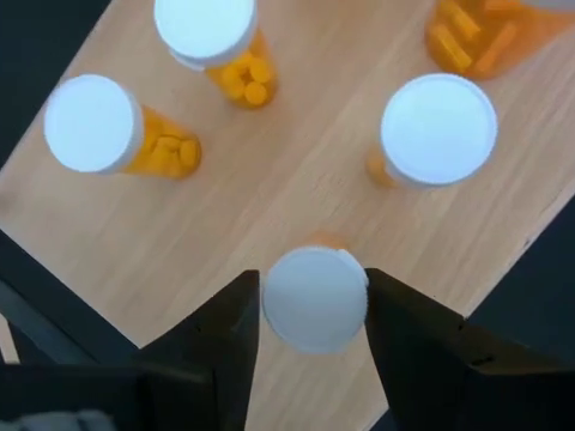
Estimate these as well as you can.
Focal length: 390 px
What's the distance to the tiny white-capped bottle @ 315,298 from the camera position?
[a] 26 millimetres [b] 94 millimetres [c] 14 millimetres [d] 50 millimetres
[b]

Would you say the surface at 186,269 or the surface at 218,400 is farther from the camera?
[a] the surface at 218,400 [b] the surface at 186,269
[b]

Find the distance between the surface at 491,313 and the camera.
[a] 59 millimetres [b] 555 millimetres [c] 125 millimetres [d] 263 millimetres
[d]

Please report the distance between the lens and the surface at 171,339.
[a] 27 millimetres [b] 66 millimetres [c] 42 millimetres [d] 17 millimetres
[b]

Measure how far the surface at 171,339 and the tiny white-capped bottle @ 315,298 are from each other.
[a] 19 millimetres [b] 39 millimetres [c] 5 millimetres [d] 10 millimetres
[b]

What distance is there between the surface at 497,76 and the surface at 186,269?
[a] 50 millimetres [b] 243 millimetres [c] 85 millimetres [d] 144 millimetres
[d]

